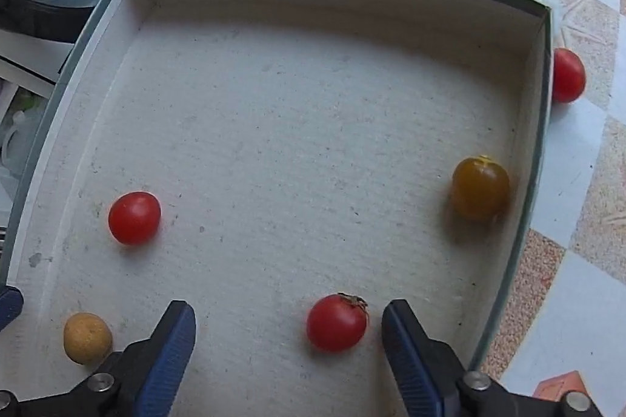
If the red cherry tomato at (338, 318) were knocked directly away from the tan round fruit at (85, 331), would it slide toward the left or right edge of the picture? Right
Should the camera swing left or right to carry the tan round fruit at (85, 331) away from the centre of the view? Right
